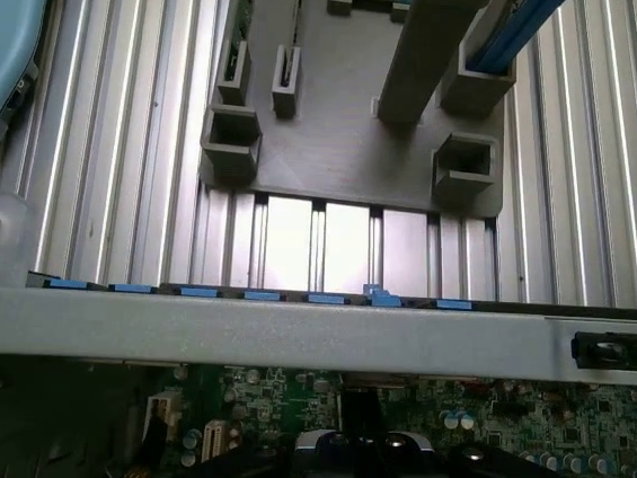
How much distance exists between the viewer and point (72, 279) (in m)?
0.287

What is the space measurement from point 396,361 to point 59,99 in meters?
0.316

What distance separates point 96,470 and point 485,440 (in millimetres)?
204

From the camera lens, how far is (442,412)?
257 millimetres

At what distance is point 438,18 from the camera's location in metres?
0.203

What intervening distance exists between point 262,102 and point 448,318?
23.9 cm

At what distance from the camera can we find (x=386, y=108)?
30.2 centimetres

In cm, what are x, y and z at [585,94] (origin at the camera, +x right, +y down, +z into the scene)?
(20.4, -11.1, 33.3)

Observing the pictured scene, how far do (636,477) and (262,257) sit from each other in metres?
0.253

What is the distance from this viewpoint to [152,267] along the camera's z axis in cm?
29.1

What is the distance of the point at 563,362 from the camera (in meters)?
0.117

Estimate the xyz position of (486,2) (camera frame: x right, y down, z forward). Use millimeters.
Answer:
(72, -102, 187)

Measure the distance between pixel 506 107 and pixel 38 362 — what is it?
0.326 meters

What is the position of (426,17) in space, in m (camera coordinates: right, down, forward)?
(0.050, -0.103, 0.203)

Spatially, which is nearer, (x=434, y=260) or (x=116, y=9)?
(x=434, y=260)

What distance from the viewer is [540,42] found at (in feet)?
1.119

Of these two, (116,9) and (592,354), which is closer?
(592,354)

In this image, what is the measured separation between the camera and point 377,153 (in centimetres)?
30.9

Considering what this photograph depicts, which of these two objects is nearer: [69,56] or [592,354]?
[592,354]

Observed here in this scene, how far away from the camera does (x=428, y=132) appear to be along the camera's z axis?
1.030 ft

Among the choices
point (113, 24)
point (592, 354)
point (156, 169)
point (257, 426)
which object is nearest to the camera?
point (592, 354)

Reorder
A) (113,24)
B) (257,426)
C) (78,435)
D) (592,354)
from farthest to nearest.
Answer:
(113,24), (257,426), (78,435), (592,354)

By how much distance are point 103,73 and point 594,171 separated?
367 millimetres
